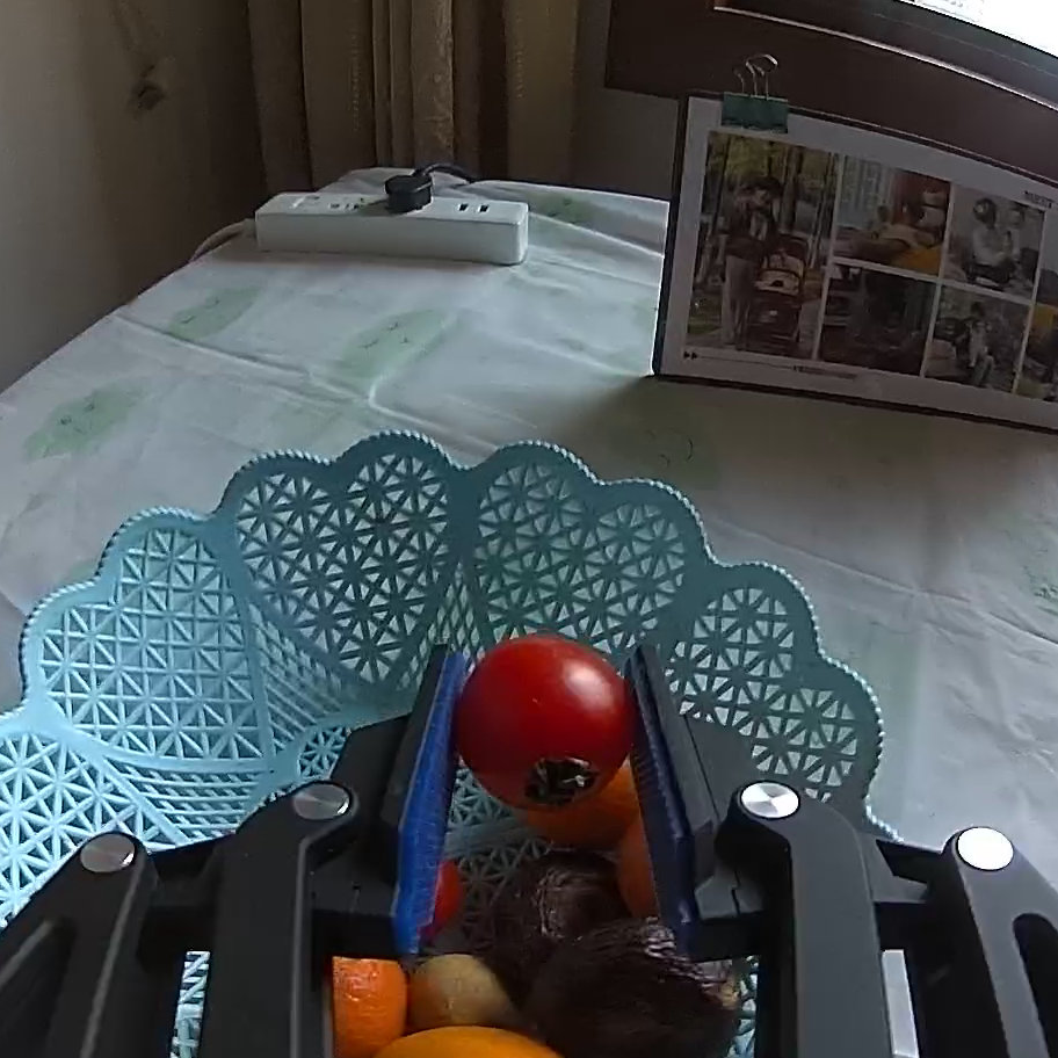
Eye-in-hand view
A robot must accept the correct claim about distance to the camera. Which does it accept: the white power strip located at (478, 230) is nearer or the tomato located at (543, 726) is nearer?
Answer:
the tomato is nearer
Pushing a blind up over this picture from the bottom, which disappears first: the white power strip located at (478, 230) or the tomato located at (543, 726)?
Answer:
the tomato
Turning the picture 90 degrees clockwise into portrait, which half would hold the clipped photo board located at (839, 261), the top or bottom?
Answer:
bottom
